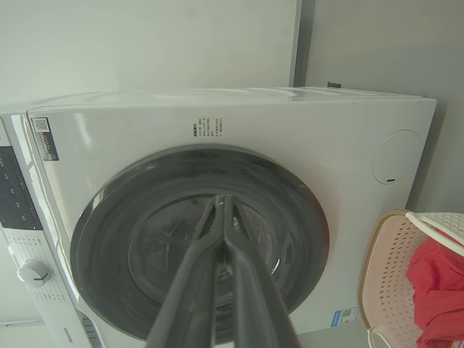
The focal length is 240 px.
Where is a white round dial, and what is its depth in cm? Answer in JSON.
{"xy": [35, 274], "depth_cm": 49.4}
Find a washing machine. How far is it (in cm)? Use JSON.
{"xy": [103, 166], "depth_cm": 39.0}
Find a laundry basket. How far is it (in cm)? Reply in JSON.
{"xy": [385, 296], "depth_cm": 50.7}
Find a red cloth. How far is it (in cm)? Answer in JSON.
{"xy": [454, 299], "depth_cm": 38.8}
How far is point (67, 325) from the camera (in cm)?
55.5
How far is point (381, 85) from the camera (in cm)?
62.6
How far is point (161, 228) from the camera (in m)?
0.481
